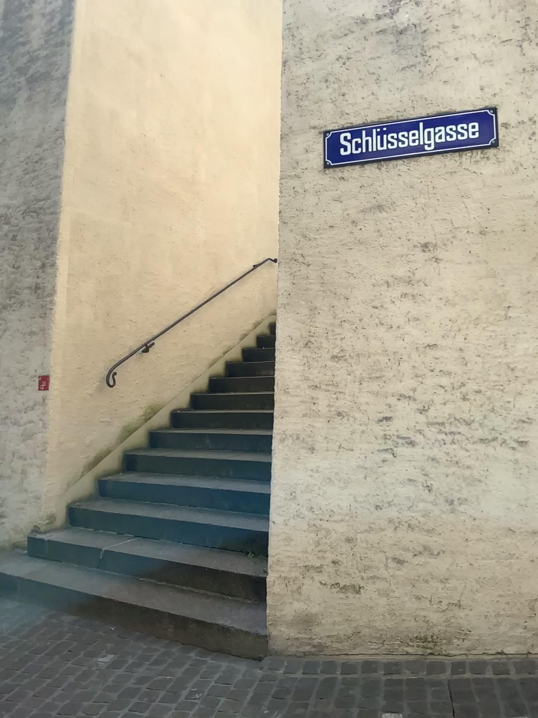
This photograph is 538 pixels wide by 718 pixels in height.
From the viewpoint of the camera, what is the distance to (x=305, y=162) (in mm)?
3324

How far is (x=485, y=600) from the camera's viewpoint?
2842 mm

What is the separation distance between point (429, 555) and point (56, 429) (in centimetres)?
323

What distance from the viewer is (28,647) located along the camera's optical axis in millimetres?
3402

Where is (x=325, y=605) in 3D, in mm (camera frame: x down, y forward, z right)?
(1266, 3049, 280)

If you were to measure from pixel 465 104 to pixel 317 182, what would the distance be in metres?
0.86

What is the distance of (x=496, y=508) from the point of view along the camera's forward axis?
2869 mm

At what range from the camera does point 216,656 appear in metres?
3.18

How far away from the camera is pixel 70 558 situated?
4.35 meters

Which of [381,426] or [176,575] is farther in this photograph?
[176,575]

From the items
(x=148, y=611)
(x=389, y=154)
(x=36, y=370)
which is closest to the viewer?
(x=389, y=154)

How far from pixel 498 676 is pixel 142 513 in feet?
9.31

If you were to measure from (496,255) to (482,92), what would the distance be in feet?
2.85

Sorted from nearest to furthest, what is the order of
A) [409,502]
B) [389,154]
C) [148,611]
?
[409,502], [389,154], [148,611]

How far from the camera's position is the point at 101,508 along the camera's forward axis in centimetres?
481

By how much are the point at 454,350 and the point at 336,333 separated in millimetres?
604

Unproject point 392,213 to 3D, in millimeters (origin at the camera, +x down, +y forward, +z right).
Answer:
(-758, 3160, 645)

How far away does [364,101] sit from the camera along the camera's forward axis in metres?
3.27

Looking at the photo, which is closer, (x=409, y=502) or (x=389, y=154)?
(x=409, y=502)

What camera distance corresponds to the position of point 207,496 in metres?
4.73

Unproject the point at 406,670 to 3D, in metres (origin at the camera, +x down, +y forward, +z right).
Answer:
(1.46, 2.80, 0.64)

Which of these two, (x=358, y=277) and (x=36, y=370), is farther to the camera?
(x=36, y=370)

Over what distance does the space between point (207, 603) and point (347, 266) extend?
210 cm
